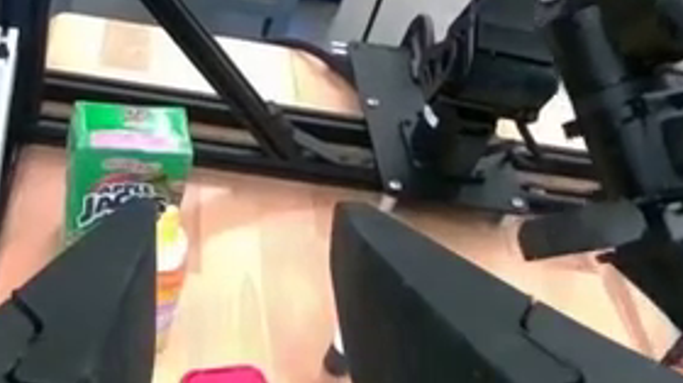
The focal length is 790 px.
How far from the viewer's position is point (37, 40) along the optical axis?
1.775ft

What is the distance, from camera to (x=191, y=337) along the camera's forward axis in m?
0.529

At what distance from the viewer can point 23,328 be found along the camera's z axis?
66mm

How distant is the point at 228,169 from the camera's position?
2.137 ft

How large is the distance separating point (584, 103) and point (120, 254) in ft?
1.427

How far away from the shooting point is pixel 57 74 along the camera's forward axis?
63.7cm

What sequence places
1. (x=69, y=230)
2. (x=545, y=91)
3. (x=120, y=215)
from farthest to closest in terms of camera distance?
(x=545, y=91) → (x=69, y=230) → (x=120, y=215)

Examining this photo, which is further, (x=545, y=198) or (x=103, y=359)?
(x=545, y=198)

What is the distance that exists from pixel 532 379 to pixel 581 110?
44.2 cm

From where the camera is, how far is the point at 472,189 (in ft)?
2.292

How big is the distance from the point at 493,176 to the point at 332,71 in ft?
0.603

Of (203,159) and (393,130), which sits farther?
(393,130)

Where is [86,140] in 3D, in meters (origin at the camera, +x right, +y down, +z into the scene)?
(-0.152, -0.030, 0.455)

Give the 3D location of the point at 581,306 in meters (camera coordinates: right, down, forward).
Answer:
(0.179, 0.085, 0.672)

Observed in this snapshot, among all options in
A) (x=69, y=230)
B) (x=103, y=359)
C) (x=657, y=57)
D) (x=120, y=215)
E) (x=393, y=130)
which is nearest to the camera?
(x=103, y=359)

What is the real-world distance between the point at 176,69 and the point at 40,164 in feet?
0.564

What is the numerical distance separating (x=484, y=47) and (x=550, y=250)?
0.209 meters

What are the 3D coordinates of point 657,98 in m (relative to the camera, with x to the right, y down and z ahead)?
(0.165, -0.052, 0.462)

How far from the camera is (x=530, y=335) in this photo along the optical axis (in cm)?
7.4

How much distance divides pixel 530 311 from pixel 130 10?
203.7 cm

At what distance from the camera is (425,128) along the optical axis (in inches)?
27.01

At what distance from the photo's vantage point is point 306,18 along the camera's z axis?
235.1cm

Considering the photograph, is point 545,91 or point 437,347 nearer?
point 437,347
